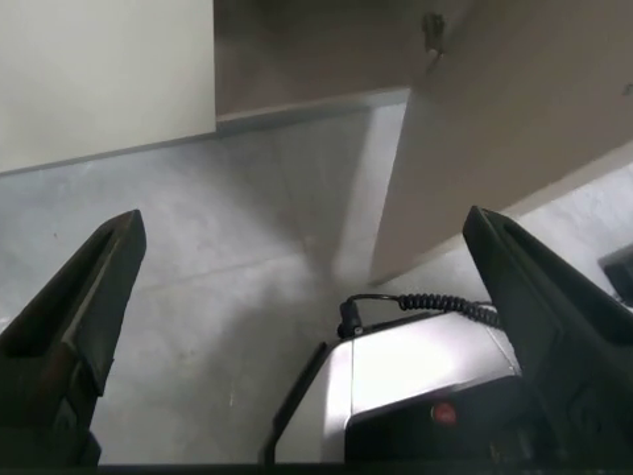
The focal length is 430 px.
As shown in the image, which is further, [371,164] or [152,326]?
[371,164]

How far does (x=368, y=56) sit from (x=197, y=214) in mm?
441

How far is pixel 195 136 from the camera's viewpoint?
776mm

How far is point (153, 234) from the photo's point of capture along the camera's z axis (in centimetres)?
75.9

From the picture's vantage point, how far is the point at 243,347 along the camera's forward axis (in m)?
0.75

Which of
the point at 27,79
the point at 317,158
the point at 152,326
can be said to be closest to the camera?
the point at 27,79

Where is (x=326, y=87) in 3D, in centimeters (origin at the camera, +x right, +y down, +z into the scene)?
(1.4, -27.1, 78.7)

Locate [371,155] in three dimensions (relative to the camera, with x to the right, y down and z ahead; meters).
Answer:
(0.109, -0.171, 0.912)

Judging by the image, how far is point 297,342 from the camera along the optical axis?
773mm

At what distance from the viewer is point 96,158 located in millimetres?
769

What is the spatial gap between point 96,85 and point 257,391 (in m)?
0.54

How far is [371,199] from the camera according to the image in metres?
0.88

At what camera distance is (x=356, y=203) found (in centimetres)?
87.5

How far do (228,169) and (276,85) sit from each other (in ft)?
0.60

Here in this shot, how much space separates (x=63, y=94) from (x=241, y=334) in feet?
1.53

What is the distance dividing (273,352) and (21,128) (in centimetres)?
52.3

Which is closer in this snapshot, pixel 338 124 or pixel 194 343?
pixel 194 343

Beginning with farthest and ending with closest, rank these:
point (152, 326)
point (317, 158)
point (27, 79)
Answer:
point (317, 158) > point (152, 326) > point (27, 79)

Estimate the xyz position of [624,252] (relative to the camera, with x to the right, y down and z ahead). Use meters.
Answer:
(0.672, 0.034, 1.010)

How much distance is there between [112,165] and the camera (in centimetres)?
77.6

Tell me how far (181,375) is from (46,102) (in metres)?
0.47

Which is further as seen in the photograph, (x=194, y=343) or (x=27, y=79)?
(x=194, y=343)

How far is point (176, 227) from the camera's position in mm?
777
